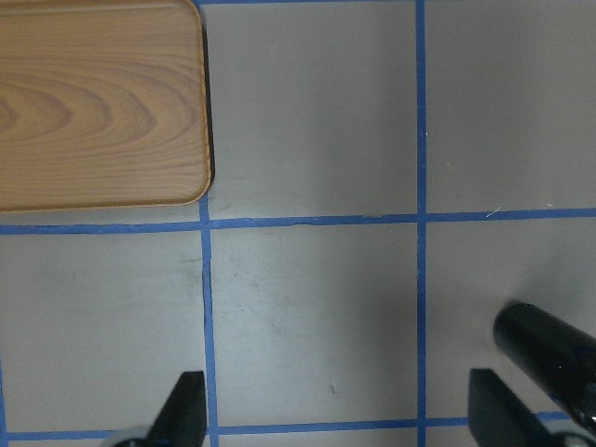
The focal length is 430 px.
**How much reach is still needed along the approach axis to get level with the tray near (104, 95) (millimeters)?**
The tray near (104, 95) is 321 mm ahead.

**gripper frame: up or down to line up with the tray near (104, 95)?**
You'd move up.

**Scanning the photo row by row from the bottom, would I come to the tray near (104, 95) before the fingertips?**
No.

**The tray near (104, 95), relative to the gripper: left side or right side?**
Easy: left.

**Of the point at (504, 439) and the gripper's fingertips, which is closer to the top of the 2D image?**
The gripper's fingertips are closer to the top edge than the point at (504, 439).

